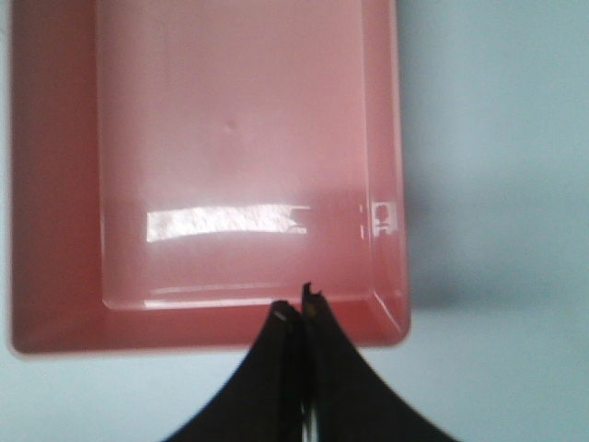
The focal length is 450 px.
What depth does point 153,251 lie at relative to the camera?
1.198 ft

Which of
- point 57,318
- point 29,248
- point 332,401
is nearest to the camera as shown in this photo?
point 332,401

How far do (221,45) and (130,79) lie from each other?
0.08 m

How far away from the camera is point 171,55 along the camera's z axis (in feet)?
1.23

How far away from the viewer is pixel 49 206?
299mm

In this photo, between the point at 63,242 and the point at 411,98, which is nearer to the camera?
the point at 63,242

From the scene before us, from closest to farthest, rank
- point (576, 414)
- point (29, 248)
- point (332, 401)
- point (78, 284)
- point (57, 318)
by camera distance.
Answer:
point (332, 401) → point (29, 248) → point (57, 318) → point (78, 284) → point (576, 414)

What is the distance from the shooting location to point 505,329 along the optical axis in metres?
0.35

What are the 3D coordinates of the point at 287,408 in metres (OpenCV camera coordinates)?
(-0.001, 0.033, 0.077)

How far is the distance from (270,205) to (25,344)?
0.616ft

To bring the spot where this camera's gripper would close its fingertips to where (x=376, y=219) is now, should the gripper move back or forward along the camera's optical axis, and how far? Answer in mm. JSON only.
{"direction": "forward", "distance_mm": 230}

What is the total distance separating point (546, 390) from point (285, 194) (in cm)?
25.2

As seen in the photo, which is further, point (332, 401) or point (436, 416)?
point (436, 416)

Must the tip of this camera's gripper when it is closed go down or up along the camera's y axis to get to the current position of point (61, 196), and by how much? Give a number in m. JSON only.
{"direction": "up", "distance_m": 0.041}

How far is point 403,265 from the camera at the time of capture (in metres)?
0.27

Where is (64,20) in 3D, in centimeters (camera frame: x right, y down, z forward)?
(-16.0, -13.4, 32.3)

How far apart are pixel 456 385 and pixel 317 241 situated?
15.6cm

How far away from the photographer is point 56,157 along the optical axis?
0.31 meters

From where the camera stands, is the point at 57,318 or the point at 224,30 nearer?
the point at 57,318

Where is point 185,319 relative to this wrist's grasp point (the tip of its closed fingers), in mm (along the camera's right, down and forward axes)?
(-81, 49, 219)

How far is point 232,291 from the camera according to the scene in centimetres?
35.8

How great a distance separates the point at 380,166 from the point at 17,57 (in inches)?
9.70

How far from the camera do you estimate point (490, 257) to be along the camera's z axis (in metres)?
0.36

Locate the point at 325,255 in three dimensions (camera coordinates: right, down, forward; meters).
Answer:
(0.027, 0.036, 0.356)

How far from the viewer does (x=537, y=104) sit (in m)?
0.36

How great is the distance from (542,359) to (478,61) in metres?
0.24

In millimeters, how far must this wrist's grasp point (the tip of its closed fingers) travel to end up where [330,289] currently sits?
242
